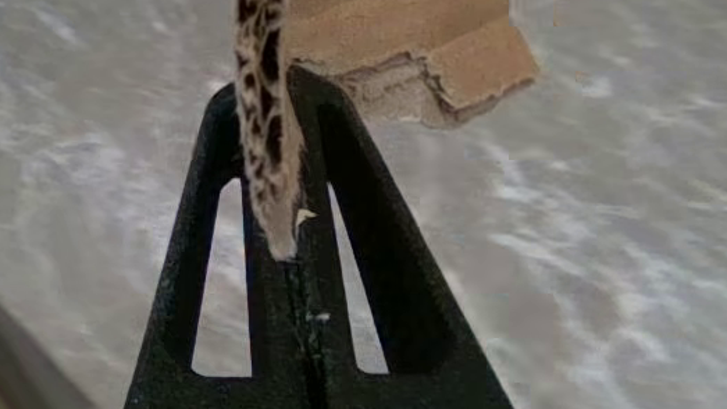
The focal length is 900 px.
Operator: Order point <384, 73> and point <60, 341> by distance to the camera: which is closest?
Robot: point <384, 73>
Operator: Order point <680, 174> and the scrap @ <380, 0> by distance to the camera: which is closest?
Robot: scrap @ <380, 0>
Operator: Order point <594, 331> and point <578, 105> by distance to the camera: which is closest?
Robot: point <594, 331>
Operator: Give an estimate of the distance between point <680, 174> and the scrap @ <380, 0>. Measure in metres.
Robot: 0.222
Operator: Tell me how far into the scene point <623, 252> sits, measured from the camera. Measure in metres.
Robot: 0.306
Operator: Point <597, 99> — depth? Measure in metres.
Robot: 0.349
Operator: If I drew a straight line from point <597, 99> to point <594, 331>, how long would it be? Measure in metres.
Robot: 0.099
Operator: Point <60, 341> to point <623, 252>, how far? Measure in metres.
Robot: 0.186
